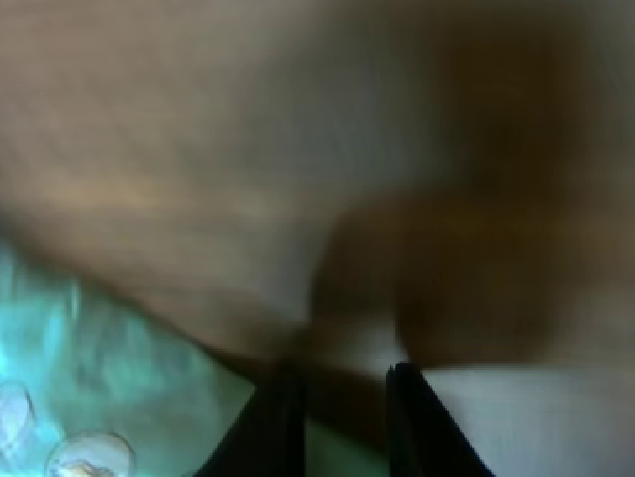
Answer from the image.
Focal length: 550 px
Centering the claw on the teal tissue packet means moving it 7.2 centimetres to the left and 1.3 centimetres down.
